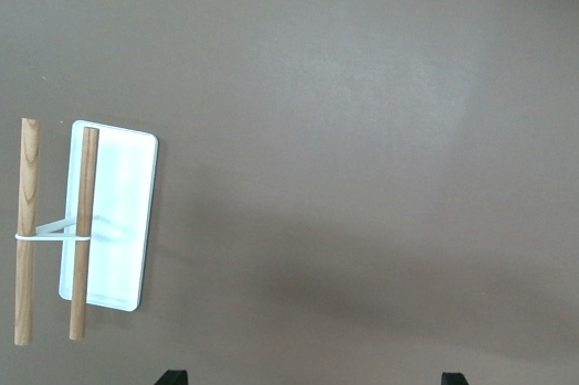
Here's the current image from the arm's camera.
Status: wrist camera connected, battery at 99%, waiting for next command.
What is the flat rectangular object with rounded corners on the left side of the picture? A white tray
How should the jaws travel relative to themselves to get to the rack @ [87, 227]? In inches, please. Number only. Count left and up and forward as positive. [10.2, 1.1, 11.2]
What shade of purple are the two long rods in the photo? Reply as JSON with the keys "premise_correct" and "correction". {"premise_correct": false, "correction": "The two long rods are not purple; they are a light brown wood colour."}
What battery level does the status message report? 99%
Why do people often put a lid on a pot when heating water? A lid keeps the heat in, so the water boils faster.
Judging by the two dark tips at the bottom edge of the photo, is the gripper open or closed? Open
